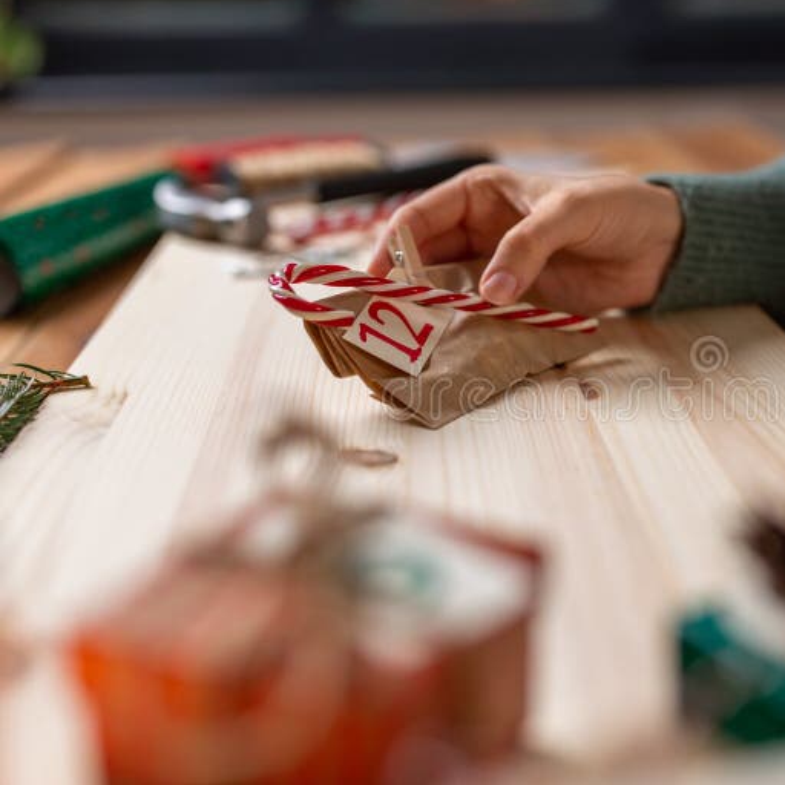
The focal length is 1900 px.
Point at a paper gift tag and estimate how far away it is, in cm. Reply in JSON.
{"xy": [399, 331], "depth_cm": 82.1}
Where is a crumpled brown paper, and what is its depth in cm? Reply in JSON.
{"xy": [454, 354], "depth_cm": 83.9}
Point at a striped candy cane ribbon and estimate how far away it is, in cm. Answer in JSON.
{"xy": [403, 290], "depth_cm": 83.4}
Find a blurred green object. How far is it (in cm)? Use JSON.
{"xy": [750, 686], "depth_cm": 57.4}
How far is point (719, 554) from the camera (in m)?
0.664
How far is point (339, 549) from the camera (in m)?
0.573
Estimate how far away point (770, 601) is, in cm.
62.4
